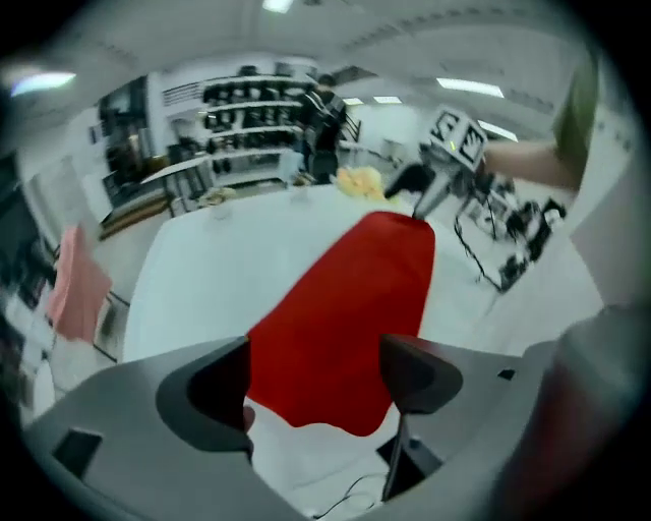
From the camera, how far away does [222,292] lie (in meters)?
0.218

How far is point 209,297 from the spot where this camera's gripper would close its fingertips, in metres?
0.213

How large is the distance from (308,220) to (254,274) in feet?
0.637

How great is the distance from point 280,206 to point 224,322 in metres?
0.332

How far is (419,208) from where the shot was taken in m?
0.216

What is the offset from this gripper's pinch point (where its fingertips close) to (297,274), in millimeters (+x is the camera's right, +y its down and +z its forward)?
(-50, -30, 146)

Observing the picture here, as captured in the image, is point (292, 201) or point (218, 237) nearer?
point (218, 237)

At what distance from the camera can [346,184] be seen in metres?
0.489

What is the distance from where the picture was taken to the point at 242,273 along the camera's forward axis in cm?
24.8

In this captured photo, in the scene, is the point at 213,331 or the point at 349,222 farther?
the point at 349,222

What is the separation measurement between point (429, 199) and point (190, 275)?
0.431 m

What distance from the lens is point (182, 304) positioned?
7.57 inches

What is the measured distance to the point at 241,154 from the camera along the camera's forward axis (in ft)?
6.816

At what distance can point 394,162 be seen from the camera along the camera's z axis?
15.874 ft

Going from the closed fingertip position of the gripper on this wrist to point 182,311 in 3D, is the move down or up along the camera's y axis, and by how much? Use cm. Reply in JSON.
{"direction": "down", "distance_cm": 2.7}

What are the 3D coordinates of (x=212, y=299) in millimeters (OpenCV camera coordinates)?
(-173, 62, 207)

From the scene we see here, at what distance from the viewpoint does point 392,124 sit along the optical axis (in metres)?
4.258

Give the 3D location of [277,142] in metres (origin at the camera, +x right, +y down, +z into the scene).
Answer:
(-0.799, -2.094, 2.278)

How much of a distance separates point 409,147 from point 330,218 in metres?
6.136

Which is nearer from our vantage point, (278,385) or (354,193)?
(278,385)

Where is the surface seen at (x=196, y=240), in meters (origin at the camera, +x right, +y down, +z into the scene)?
(-0.288, -0.046, 0.294)

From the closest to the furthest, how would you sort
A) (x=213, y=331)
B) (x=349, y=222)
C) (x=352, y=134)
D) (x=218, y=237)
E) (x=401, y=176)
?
(x=213, y=331) → (x=401, y=176) → (x=218, y=237) → (x=349, y=222) → (x=352, y=134)

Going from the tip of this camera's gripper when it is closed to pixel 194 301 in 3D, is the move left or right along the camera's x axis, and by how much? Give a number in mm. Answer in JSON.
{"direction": "left", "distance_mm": 212}

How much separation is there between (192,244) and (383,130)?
23.410ft

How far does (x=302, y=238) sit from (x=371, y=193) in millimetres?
309

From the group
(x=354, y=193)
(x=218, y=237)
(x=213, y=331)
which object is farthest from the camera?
(x=354, y=193)

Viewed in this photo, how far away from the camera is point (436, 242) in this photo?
14.03 inches
